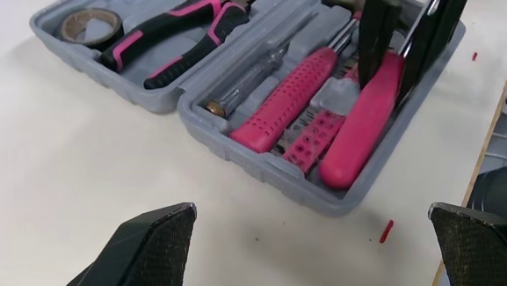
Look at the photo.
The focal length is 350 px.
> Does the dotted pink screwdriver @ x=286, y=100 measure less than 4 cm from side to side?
Yes.
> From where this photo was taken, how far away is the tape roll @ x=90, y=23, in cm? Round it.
25
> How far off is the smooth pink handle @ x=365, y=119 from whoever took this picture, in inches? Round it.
8
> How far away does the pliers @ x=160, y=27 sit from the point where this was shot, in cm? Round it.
24
